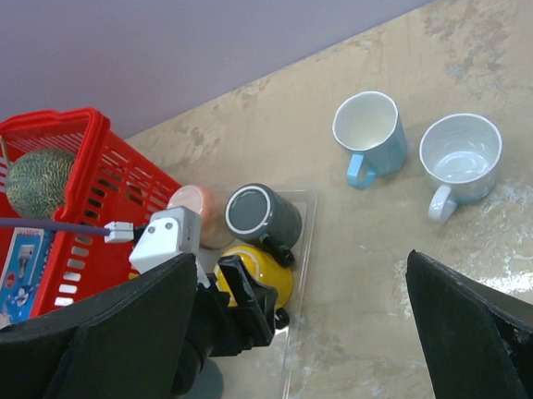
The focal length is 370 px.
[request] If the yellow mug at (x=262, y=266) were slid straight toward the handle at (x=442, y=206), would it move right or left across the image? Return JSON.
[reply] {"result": "right"}
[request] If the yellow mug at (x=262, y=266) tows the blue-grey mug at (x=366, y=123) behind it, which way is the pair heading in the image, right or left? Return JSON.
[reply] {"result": "left"}
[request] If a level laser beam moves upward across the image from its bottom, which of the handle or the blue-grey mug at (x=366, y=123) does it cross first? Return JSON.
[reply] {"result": "the handle"}
